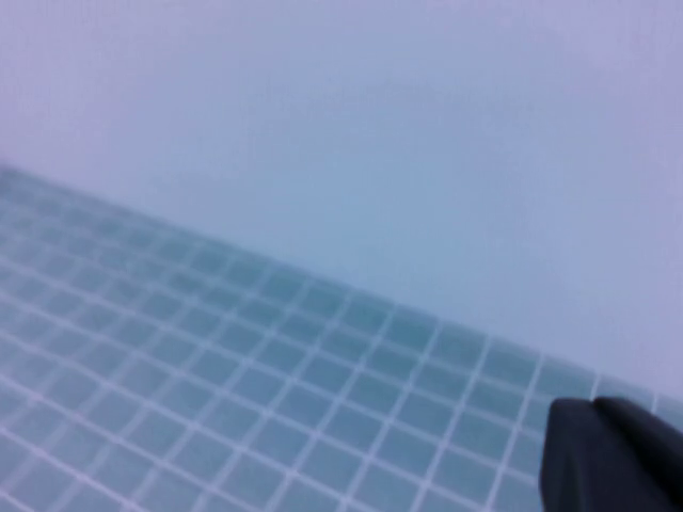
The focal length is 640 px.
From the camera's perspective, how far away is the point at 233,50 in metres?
0.538

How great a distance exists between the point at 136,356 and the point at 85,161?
27.0cm

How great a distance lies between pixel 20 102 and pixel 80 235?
0.166 meters

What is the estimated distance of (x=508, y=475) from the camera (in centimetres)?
50.0

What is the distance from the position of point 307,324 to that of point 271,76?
0.237 meters

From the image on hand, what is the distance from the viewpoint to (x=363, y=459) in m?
0.517

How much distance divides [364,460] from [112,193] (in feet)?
1.461

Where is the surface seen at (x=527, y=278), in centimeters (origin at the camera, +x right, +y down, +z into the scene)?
(15.5, 1.3, 51.7)

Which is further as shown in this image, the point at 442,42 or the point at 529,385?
the point at 529,385

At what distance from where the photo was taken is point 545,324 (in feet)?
1.758

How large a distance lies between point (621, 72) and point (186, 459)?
42.4cm

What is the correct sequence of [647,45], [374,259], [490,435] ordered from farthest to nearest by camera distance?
[374,259], [490,435], [647,45]

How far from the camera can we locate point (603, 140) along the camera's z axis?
433mm

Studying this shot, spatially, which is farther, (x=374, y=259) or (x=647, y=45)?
(x=374, y=259)

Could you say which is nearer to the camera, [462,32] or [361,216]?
[462,32]

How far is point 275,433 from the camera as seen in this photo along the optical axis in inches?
21.25

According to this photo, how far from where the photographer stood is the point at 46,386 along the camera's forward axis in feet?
1.915

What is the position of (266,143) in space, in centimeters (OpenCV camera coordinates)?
(-6.1, -10.9, 58.4)

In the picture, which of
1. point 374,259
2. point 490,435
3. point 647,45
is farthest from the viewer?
point 374,259

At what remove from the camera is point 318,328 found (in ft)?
2.051

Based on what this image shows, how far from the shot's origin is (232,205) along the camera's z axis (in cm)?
66.2

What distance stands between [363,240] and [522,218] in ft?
0.518

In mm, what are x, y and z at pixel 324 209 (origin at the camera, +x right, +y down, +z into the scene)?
(-8, -50, 596)
